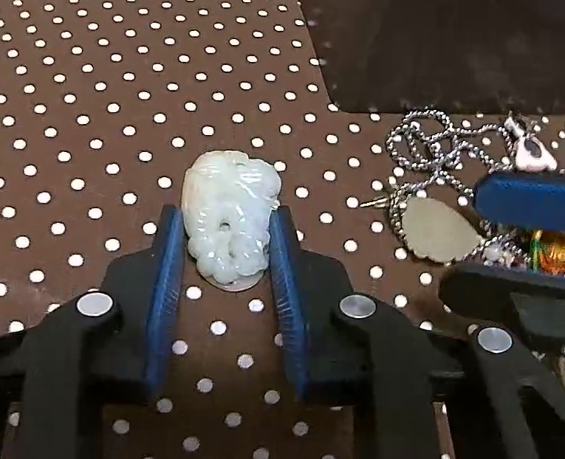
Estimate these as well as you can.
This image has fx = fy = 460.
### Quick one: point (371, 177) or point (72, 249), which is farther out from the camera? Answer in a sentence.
Point (371, 177) sits farther back.

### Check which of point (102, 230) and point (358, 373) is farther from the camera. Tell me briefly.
Looks like point (102, 230).

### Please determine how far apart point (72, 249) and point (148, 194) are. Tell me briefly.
Approximately 1.1 inches.

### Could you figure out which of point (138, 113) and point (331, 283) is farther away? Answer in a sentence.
Point (138, 113) sits farther back.

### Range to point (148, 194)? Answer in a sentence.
It's about 5.2 inches away.

